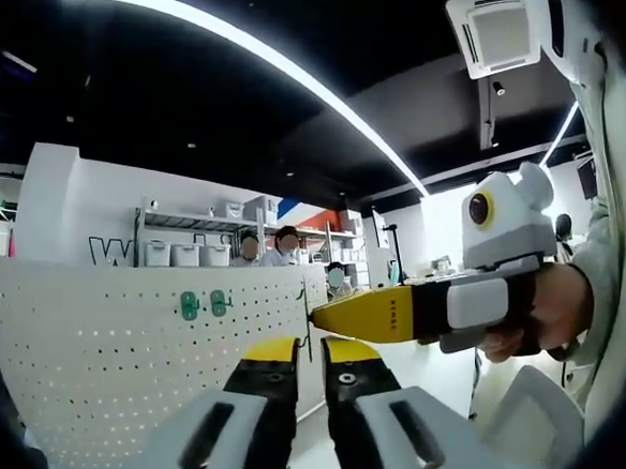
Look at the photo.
Q1. Compute the depth of the point at (481, 110) in camera coordinates. Report lengths in feet.
A1. 7.9

Q2. Say how far the point at (470, 89) is from the point at (242, 76). Report lengths in feet.
A2. 9.3

Q3. which one closer to camera, the point at (315, 58) or the point at (392, 307)?
A3. point at (392, 307)

Q4. Estimate the distance from the camera to the point at (358, 162). Report lengths in feet.
A4. 12.6

Q5. depth from camera for the point at (470, 89)
Report lengths in feet.
A5. 6.6

Q6. Where along the depth axis is the point at (151, 261), counting from the camera in feet?
A6. 5.6

